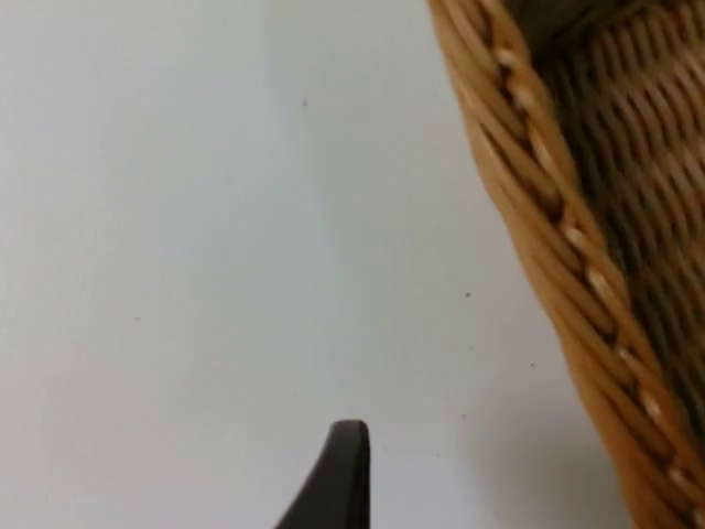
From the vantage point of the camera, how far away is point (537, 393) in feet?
0.618

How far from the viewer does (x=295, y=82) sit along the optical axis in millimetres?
185

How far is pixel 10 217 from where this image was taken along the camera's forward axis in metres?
0.169

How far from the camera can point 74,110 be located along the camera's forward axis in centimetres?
17.3

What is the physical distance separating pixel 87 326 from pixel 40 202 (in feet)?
0.109

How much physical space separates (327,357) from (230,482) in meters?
0.040

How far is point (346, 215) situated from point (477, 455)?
75mm

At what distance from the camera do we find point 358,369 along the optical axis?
0.182 m

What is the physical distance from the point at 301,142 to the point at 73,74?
6.0 centimetres

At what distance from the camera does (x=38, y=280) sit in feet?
0.554

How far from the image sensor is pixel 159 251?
0.574 ft

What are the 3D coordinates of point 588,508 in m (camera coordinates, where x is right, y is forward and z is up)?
(0.064, 0.188, -0.064)

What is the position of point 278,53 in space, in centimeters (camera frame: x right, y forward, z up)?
(-2.1, 18.4, 6.1)

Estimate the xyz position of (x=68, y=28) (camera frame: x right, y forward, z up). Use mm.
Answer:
(-74, 174, 64)

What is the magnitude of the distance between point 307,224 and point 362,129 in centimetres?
3.1

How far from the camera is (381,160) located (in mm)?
188

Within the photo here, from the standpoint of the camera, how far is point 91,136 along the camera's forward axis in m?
0.174
